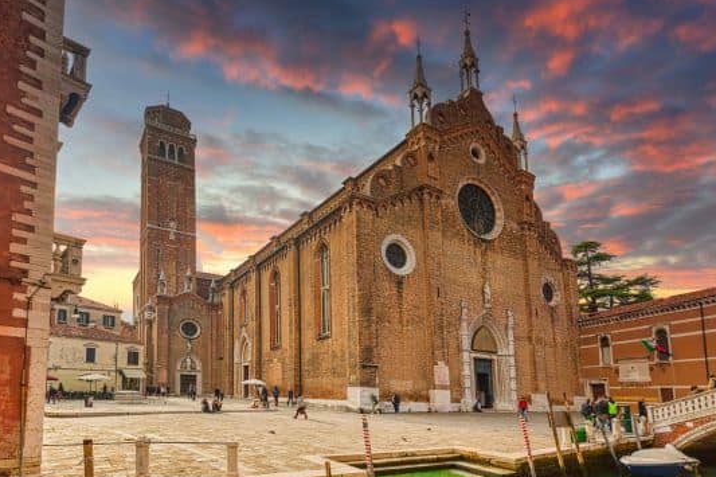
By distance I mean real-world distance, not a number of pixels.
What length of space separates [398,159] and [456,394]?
12.3 meters

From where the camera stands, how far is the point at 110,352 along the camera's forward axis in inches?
1780

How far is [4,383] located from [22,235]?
232 cm

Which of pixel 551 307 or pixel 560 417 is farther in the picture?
pixel 551 307

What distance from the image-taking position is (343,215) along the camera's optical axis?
27948mm

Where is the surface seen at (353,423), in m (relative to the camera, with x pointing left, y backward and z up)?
(0.14, -19.99, -6.43)

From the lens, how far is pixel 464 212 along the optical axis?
104ft

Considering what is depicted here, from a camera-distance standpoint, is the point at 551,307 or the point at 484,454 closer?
the point at 484,454

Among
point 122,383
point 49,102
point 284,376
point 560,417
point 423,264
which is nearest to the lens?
point 49,102

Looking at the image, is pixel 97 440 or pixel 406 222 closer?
pixel 97 440

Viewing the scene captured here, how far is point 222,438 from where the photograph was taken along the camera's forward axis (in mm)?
15218

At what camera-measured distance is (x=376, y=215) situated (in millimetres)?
27652

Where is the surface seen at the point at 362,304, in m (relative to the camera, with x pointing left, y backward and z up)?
(-0.18, -25.86, -2.95)

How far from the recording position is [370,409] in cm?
2490

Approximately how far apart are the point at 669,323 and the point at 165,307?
1417 inches

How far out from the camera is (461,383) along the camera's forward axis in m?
28.1

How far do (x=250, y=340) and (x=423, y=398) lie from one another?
56.5 ft

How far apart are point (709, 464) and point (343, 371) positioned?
14.4 m

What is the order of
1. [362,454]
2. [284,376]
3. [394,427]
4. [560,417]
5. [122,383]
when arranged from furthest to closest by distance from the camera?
[122,383] → [284,376] → [394,427] → [560,417] → [362,454]

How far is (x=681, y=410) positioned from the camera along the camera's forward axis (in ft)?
59.2

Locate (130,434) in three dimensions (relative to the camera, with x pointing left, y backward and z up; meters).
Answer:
(6.43, -16.18, -5.55)

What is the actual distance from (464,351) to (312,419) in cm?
988

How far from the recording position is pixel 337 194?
104 ft
